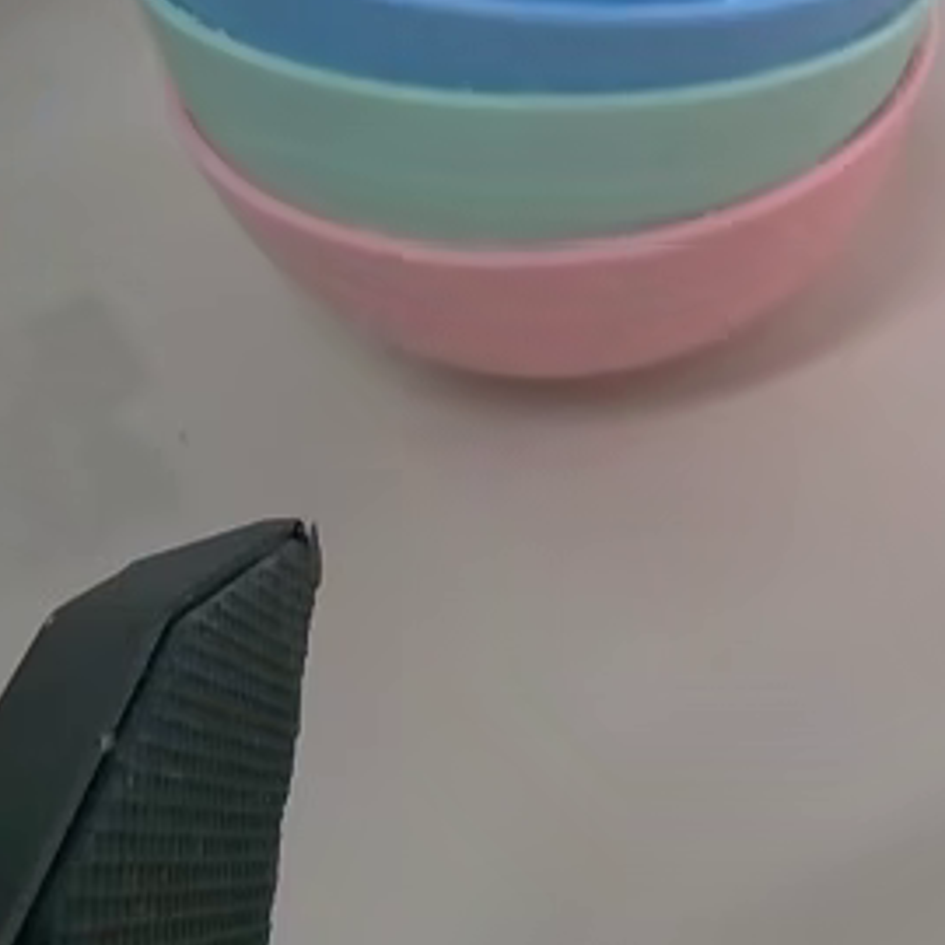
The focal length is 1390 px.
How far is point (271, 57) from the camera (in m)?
0.194
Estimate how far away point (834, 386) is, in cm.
25.0
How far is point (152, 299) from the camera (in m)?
0.273
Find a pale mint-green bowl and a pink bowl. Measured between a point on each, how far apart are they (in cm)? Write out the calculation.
Pale mint-green bowl: pixel (428, 166), depth: about 19.4 cm
Pink bowl: pixel (593, 306), depth: about 21.1 cm
Offset in the image plane: about 2.9 cm
Depth offset = 21.1 - 19.4 = 1.7 cm
Distance = sqrt(offset in the image plane^2 + depth offset^2) = sqrt(2.9^2 + 1.7^2) = 3.4 cm
